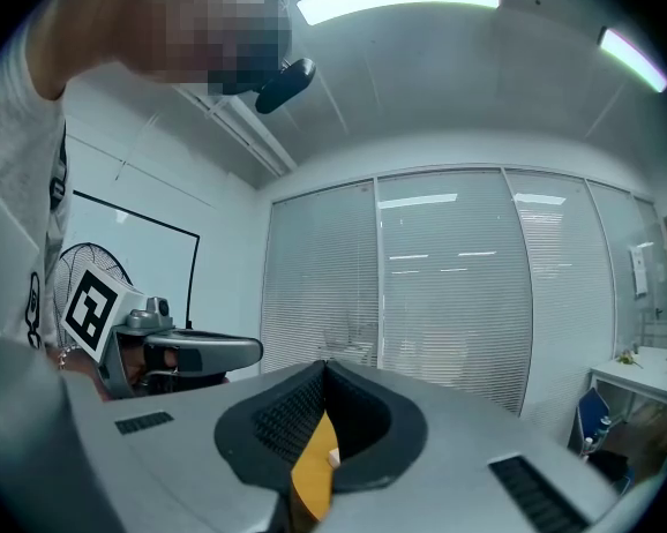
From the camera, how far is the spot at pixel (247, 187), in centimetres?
Looking through the camera, the spot at pixel (247, 187) is about 182 cm away.
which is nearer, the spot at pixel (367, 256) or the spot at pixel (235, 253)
Between the spot at pixel (367, 256) and the spot at pixel (235, 253), the one that comes first in depth is the spot at pixel (367, 256).
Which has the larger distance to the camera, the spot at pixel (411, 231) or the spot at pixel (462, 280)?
Measured from the camera, the farther of the spot at pixel (411, 231) and the spot at pixel (462, 280) is the spot at pixel (411, 231).
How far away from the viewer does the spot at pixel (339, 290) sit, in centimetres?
The spot at pixel (339, 290) has a depth from the camera of 139 cm.
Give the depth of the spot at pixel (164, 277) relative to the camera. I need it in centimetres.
Looking through the camera, the spot at pixel (164, 277) is about 100 cm away.
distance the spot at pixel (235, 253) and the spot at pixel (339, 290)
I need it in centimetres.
As the crow flies, the spot at pixel (235, 253) to the spot at pixel (339, 290) is 115 cm.
